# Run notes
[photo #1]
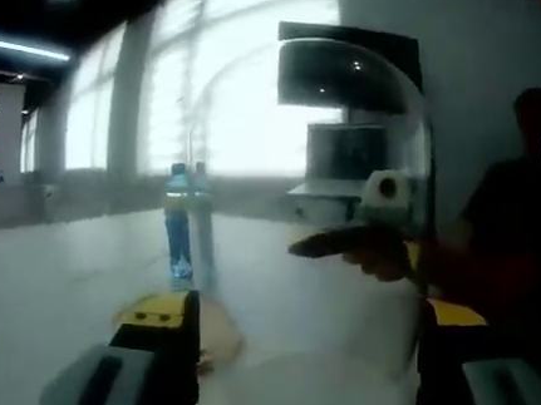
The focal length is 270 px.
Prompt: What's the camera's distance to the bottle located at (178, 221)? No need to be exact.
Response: 47 centimetres

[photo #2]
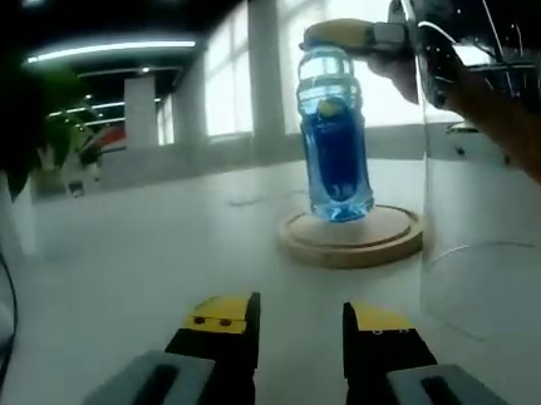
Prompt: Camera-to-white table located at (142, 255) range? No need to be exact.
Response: 32 centimetres

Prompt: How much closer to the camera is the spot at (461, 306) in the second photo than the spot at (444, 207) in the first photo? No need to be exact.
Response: 89 centimetres

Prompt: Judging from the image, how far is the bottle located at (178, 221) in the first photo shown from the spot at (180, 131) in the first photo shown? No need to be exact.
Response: 164 centimetres

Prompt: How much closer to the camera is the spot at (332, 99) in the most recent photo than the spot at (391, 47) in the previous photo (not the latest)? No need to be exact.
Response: 67 centimetres

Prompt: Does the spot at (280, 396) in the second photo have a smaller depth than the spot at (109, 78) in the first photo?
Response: yes

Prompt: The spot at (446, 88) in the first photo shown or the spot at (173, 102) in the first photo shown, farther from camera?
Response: the spot at (173, 102) in the first photo shown

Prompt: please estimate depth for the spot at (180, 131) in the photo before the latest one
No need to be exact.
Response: 191 centimetres

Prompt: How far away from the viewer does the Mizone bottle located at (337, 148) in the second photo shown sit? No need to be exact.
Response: 25 centimetres

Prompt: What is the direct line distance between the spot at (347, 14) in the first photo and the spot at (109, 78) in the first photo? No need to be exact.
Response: 280 centimetres

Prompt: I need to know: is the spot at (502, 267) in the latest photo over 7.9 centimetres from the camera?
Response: yes

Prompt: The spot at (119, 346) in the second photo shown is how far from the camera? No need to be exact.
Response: 15 centimetres

